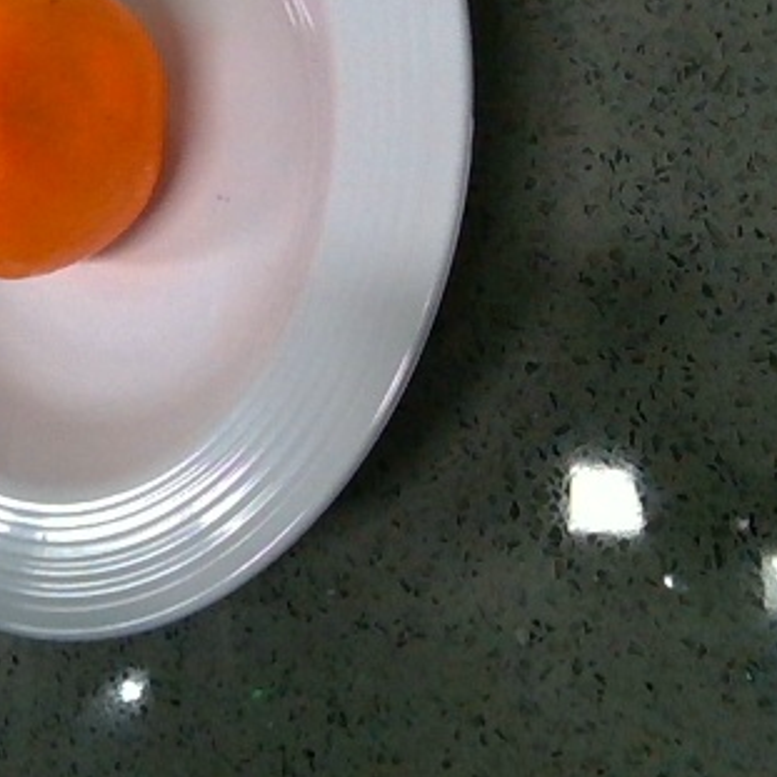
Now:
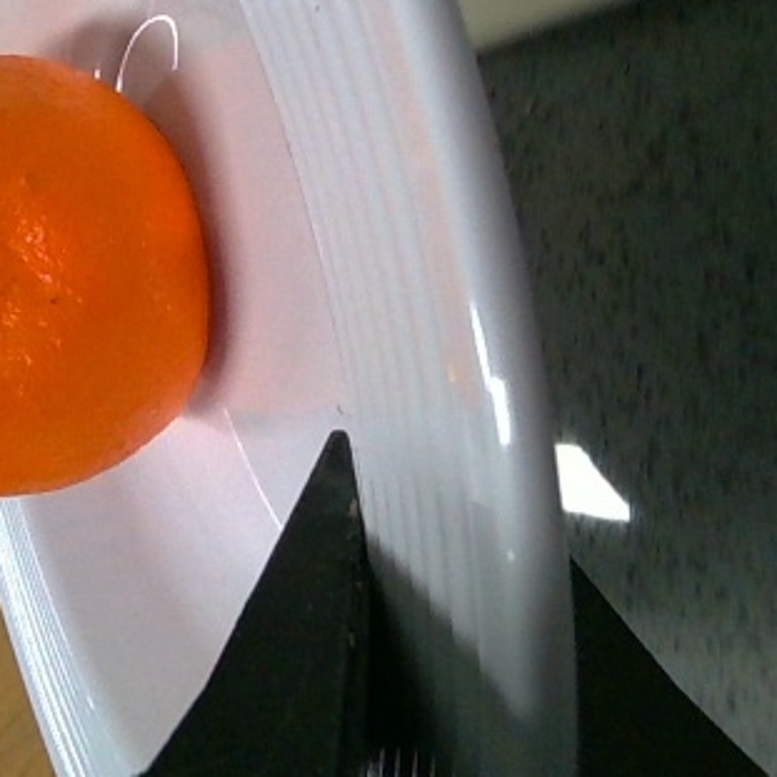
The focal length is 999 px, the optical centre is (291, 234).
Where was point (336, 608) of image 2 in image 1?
on the gripper
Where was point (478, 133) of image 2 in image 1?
moved
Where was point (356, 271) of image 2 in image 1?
moved
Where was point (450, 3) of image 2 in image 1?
moved
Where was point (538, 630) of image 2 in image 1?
on the gripper
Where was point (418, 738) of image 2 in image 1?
on the gripper
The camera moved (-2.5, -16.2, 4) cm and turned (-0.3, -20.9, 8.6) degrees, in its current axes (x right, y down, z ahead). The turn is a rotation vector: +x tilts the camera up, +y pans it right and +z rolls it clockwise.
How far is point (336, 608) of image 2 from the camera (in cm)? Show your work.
In image 1: it moves with the camera, so can't triangulate
Depth by eye: about 7.3 cm
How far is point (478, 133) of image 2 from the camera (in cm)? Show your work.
In image 1: it moved, so can't triangulate
Depth by eye: about 6.1 cm
